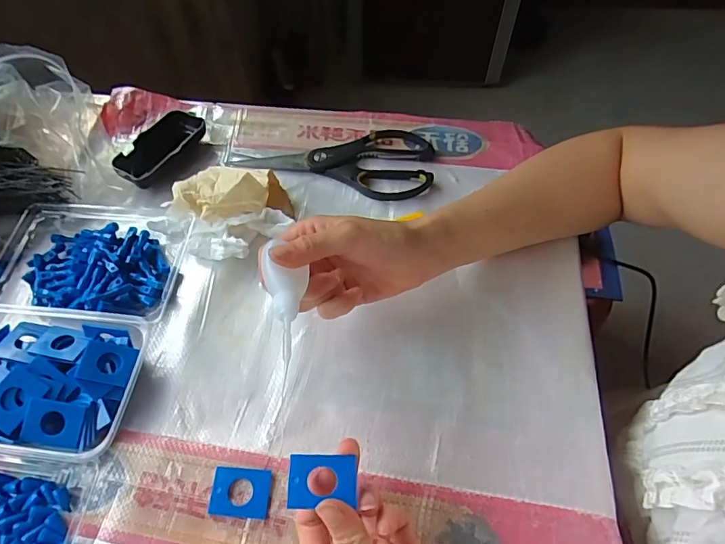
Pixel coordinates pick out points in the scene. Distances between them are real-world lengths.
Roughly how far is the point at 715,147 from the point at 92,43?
1.374 metres

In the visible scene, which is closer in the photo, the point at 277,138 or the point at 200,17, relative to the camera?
the point at 277,138

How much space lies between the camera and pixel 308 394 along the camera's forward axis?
14.65 inches

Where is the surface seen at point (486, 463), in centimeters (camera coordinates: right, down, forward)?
(8.8, 13.7, 34.6)

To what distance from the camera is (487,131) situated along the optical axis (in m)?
0.555

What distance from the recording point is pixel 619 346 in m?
0.800

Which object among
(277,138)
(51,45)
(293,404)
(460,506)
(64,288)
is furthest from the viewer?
(51,45)

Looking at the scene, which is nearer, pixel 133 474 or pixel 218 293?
pixel 133 474

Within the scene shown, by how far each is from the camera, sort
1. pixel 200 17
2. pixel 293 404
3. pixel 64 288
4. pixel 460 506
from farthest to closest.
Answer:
pixel 200 17 > pixel 64 288 > pixel 293 404 > pixel 460 506

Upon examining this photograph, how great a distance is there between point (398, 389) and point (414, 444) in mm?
43

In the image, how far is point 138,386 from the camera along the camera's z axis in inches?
14.89

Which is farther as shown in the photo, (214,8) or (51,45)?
(214,8)

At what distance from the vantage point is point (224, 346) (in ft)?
1.288

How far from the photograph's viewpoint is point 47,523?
31.1 cm

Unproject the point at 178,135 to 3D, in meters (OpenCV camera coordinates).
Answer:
(-0.217, -0.160, 0.538)

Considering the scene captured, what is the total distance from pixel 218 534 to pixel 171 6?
131.7 centimetres

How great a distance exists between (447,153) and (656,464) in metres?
0.344

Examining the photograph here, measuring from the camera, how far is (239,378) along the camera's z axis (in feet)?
1.246

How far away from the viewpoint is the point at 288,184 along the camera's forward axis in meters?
0.506

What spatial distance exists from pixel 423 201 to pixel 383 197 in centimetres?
4.1

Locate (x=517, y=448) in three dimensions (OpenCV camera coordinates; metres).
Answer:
(0.111, 0.128, 0.354)

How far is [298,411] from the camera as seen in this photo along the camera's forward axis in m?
0.364

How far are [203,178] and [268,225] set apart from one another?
10.2cm
